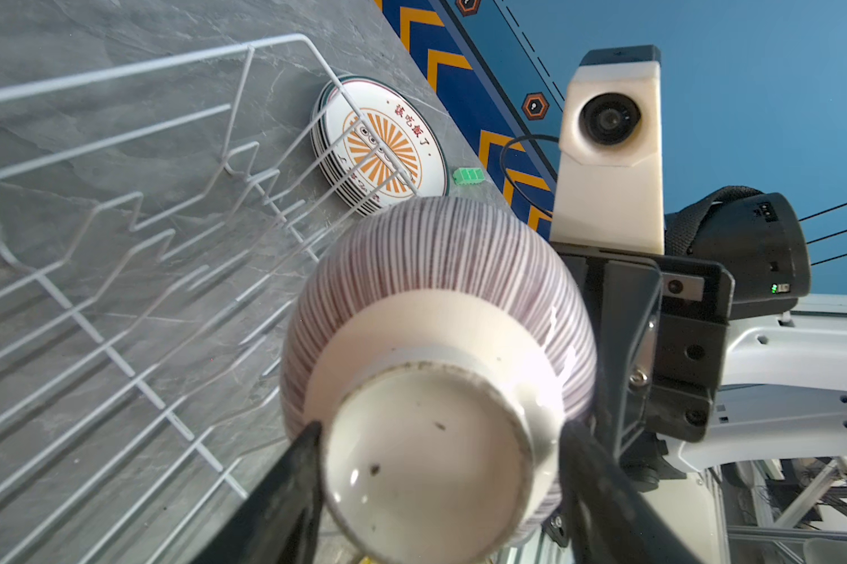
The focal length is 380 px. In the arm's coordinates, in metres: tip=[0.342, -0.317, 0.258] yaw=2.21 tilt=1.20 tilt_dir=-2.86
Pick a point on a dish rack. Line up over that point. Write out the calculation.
Dish rack: pixel (106, 305)
Where the gripper would land: (441, 446)
Error right in the picture ≈ -0.076 m
Error up in the picture ≈ 0.092 m
Picture right, in the arm's axes = (cos(yaw), sin(yaw)) = (cos(2.21), sin(2.21)) = (-0.597, 0.803)
Picture up, in the arm's axes = (-sin(yaw), cos(yaw)) = (-0.803, -0.597)
Move = error right × picture right + error up × picture up = -0.076 × (-0.597, 0.803) + 0.092 × (-0.803, -0.597) = (-0.029, -0.116) m
New position = tip + move = (0.342, -0.317) + (-0.029, -0.116) = (0.313, -0.433) m
Distance to move = √((-0.029)² + (-0.116)²) = 0.120 m
Lined up already (within 0.02 m)? 0.120 ≥ 0.02, so no
